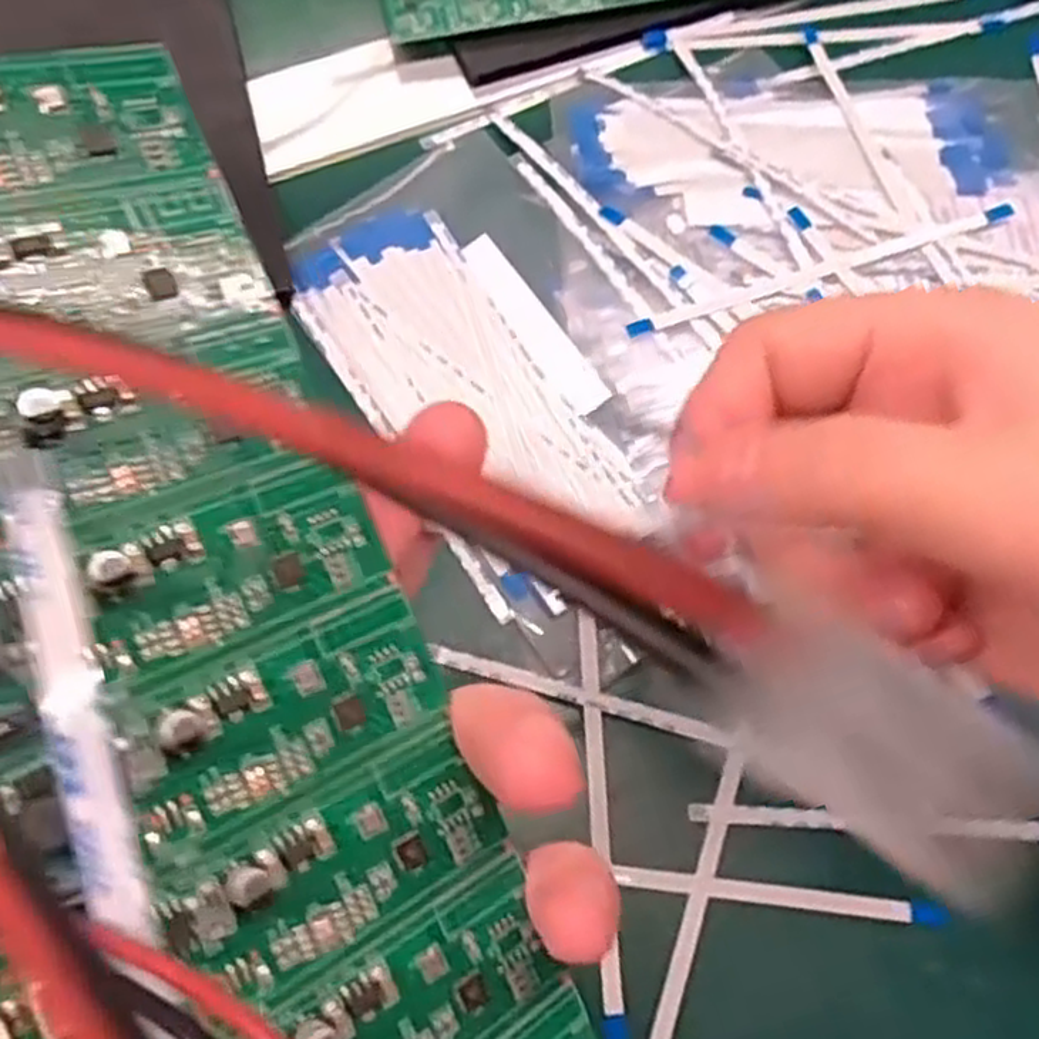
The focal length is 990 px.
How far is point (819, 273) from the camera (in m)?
0.283
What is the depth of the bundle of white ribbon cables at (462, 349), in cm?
27.9
